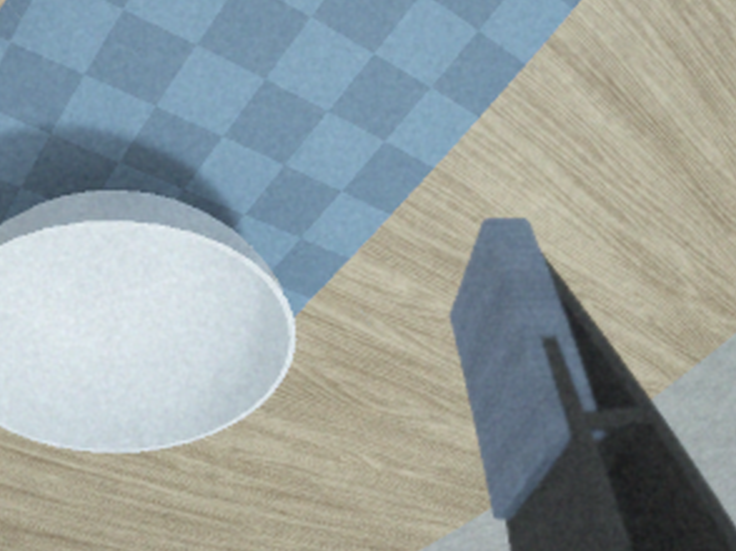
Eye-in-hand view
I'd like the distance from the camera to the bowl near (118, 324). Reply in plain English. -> The camera is 43.8 cm from the bowl near (118, 324).
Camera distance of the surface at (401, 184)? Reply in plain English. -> The depth is 41.9 cm.
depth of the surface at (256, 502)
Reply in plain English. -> 64.6 cm from the camera.
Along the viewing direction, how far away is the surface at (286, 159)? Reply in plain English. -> Maybe 38.7 cm.
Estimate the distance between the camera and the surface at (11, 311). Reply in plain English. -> I'd say 39.6 cm.
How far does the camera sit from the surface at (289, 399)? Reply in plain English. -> Its depth is about 54.1 cm.
